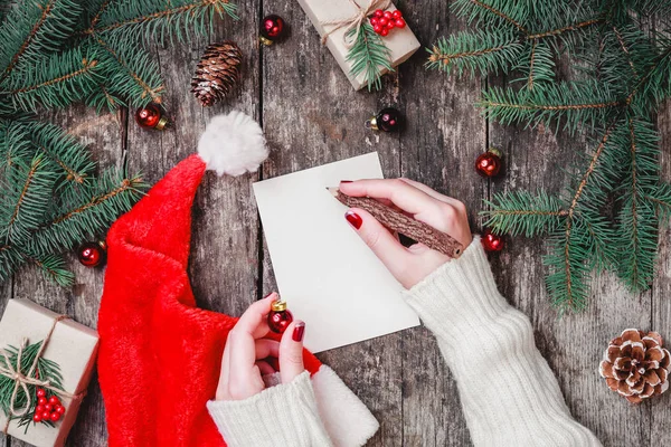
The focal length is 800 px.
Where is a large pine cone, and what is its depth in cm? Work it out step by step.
Pixel: (636, 365)
Opposite edges: (629, 329), (642, 399)
Size in the image = sqrt((642 - 629)^2 + (399 - 329)^2) = 71 px
Physical size: about 8.3 cm
Depth = focal length * physical size / size in the image = 800 * 8.3 / 71 = 93.5 cm
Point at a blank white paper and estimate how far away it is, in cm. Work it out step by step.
Pixel: (328, 257)
Opposite edges: (294, 174), (361, 340)
Size in the image = sqrt((361 - 294)^2 + (340 - 174)^2) = 179 px
Physical size: about 21.5 cm
Depth = focal length * physical size / size in the image = 800 * 21.5 / 179 = 96.1 cm
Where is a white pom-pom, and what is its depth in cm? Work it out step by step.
Pixel: (233, 144)
Opposite edges: (198, 143), (266, 146)
Size in the image = sqrt((266 - 198)^2 + (146 - 143)^2) = 68 px
Physical size: about 7.9 cm
Depth = focal length * physical size / size in the image = 800 * 7.9 / 68 = 92.9 cm
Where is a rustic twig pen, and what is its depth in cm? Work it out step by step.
Pixel: (403, 224)
Opposite edges: (328, 188), (462, 251)
Size in the image = sqrt((462 - 328)^2 + (251 - 188)^2) = 148 px
Physical size: about 16.4 cm
Depth = focal length * physical size / size in the image = 800 * 16.4 / 148 = 88.6 cm
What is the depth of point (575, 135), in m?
0.95
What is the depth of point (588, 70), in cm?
91.6
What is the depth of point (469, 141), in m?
0.96
